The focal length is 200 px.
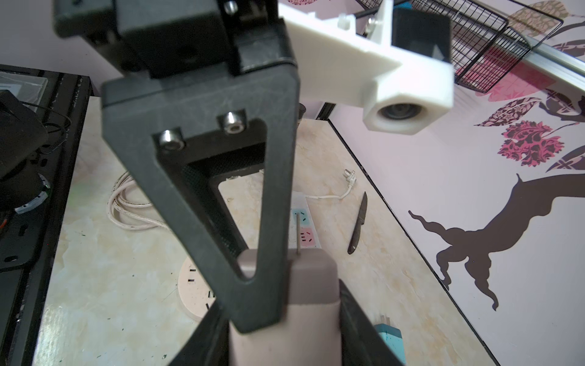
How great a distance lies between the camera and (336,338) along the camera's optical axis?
3.04 inches

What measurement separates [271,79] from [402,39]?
67 millimetres

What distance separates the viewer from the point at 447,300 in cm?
48.1

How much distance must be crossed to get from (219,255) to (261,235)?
0.050 ft

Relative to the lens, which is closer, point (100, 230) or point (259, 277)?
point (259, 277)

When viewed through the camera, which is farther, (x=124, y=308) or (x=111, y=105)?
(x=124, y=308)

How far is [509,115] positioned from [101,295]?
0.771 meters

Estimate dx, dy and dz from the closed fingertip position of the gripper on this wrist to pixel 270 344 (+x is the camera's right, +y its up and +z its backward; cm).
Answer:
(-0.6, -0.6, 2.2)

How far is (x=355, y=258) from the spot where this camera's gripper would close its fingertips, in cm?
40.9

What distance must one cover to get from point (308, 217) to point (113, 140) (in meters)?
0.397

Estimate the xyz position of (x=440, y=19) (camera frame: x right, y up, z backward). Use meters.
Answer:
(0.070, 0.066, -0.092)

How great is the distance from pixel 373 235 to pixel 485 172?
0.916 ft

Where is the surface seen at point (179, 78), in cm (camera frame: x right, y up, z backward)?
(-3.4, 2.9, -6.6)

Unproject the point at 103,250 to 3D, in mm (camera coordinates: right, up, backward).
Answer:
(-262, -101, -295)

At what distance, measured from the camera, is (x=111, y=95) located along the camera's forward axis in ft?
0.213

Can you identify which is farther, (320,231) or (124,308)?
(320,231)

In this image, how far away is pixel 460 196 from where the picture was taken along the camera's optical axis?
0.505 m

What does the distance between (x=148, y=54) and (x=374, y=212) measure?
608mm

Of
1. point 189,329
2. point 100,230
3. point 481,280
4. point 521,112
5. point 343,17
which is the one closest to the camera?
point 343,17

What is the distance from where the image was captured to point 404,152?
0.610 m

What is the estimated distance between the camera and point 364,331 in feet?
0.224

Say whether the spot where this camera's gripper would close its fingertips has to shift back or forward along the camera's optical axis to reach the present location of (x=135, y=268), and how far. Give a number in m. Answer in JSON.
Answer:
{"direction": "forward", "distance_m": 0.202}

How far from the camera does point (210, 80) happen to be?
6.6cm

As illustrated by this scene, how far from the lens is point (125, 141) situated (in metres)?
0.065

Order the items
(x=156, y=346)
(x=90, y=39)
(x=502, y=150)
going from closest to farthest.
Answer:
1. (x=90, y=39)
2. (x=156, y=346)
3. (x=502, y=150)

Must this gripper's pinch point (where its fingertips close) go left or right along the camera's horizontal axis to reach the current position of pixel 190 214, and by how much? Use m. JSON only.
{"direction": "left", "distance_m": 0.032}

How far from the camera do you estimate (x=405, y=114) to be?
10.5cm
